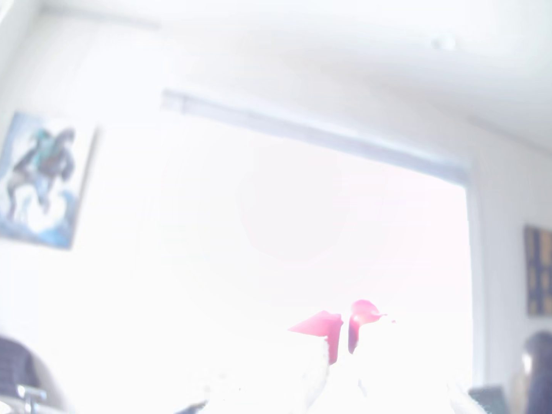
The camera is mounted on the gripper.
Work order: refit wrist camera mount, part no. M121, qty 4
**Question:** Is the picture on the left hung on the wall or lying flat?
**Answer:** hung on the wall

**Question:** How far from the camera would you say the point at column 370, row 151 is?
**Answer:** 6.8 feet

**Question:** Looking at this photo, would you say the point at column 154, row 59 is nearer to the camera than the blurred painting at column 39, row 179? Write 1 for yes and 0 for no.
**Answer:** 0

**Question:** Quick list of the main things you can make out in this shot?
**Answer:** window, wall pictures, pink flowers, ceiling

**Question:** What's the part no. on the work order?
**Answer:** M121

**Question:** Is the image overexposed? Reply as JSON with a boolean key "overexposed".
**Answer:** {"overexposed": true}

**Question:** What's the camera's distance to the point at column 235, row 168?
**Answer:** 5.9 feet

